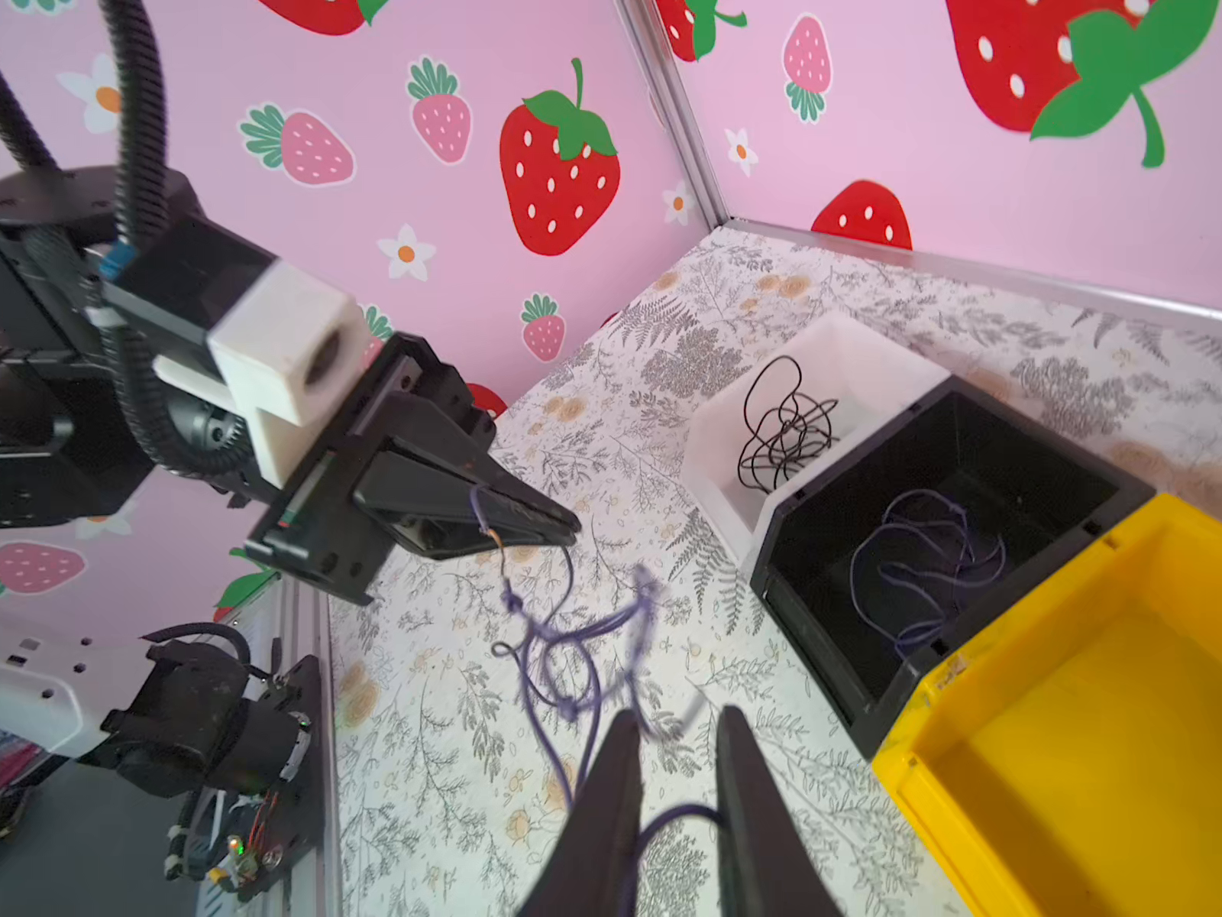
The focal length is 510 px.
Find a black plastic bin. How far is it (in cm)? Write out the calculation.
Location: (1034, 488)
Endpoints: (800, 656), (1044, 428)
Apparent size = √((1044 − 800)² + (656 − 428)²) = 334 px
Actual size ≈ 18.1 cm
Depth = focal length × actual size / apparent size = 510 × 18.1 / 334 = 27.6 cm
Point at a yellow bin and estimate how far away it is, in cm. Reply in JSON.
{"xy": [1156, 750], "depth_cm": 24.2}
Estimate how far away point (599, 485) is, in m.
0.536
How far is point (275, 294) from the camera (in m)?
0.136
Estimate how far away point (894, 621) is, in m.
0.327
